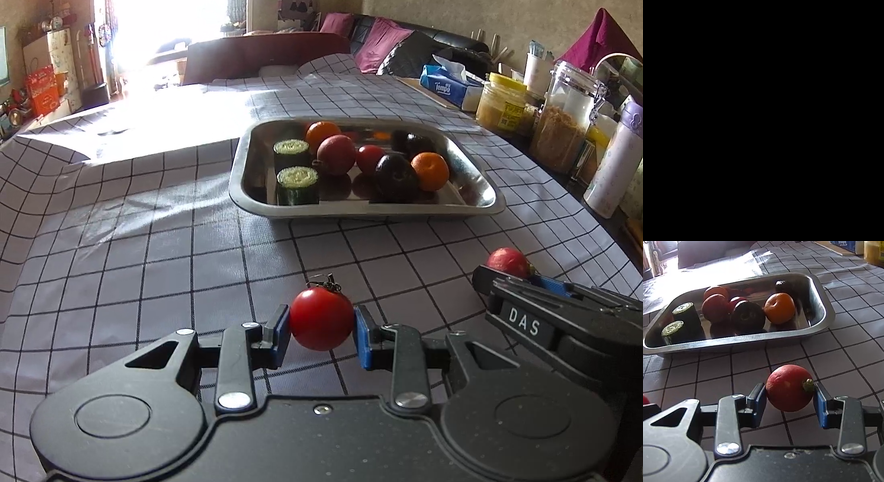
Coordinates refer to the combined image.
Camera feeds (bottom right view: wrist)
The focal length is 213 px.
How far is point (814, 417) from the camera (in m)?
0.16
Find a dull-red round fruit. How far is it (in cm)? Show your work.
Location: (790, 387)
Edges: (787, 364), (791, 412)
Span in pixels = √((791 − 787)² + (412 − 364)²) = 48 px
True span ≈ 3.1 cm
Distance from the camera = focal length × true span ÷ span in pixels = 213 × 3.1 ÷ 48 = 13.8 cm
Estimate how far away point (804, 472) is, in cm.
4.7
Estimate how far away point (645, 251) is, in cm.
320.0
